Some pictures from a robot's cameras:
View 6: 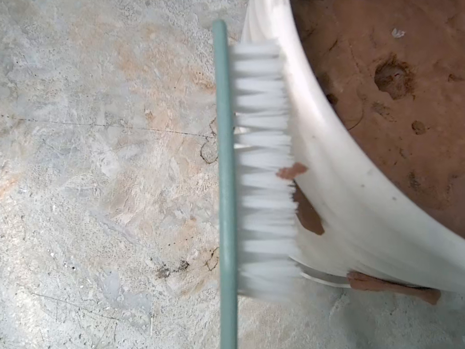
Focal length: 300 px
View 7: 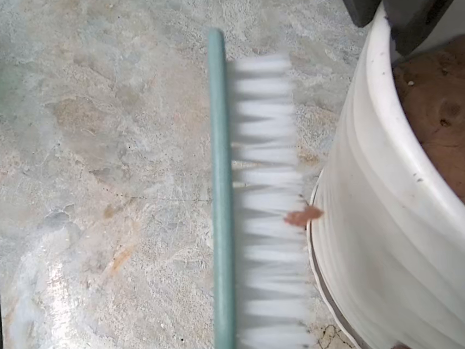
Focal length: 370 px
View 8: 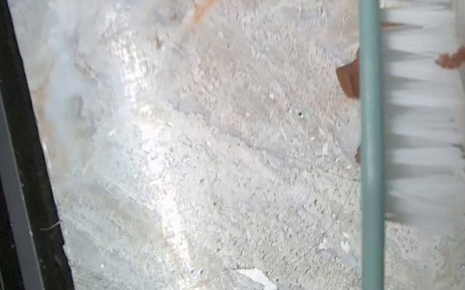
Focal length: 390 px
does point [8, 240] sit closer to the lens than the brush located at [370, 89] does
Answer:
No.
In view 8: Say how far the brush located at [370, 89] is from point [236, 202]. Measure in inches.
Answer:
6.0 inches.
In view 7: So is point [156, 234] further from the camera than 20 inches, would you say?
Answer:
No.
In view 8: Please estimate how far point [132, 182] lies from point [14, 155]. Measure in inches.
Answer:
2.3 inches.
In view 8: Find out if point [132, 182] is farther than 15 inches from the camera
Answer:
No.
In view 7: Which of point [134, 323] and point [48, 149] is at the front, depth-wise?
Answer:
Point [134, 323].
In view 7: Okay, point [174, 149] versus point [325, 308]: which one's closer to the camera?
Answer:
Point [325, 308].
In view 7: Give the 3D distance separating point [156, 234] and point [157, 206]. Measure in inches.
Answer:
0.9 inches.
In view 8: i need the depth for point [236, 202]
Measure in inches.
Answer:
8.9 inches.
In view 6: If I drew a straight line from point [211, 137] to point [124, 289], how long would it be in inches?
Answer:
5.2 inches.
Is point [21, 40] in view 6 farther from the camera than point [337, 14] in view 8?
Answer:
Yes.
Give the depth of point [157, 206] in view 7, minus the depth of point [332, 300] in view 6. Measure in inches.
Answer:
1.9 inches.
